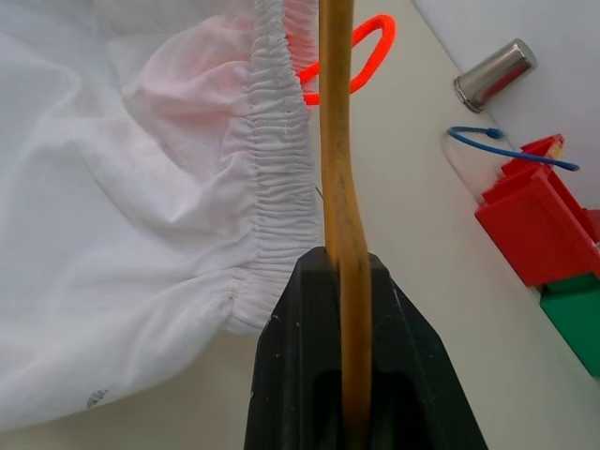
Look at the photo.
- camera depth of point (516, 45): 483 millimetres
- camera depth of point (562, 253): 370 millimetres
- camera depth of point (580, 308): 386 millimetres
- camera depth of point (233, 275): 112 millimetres
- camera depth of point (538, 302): 416 millimetres
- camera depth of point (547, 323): 409 millimetres
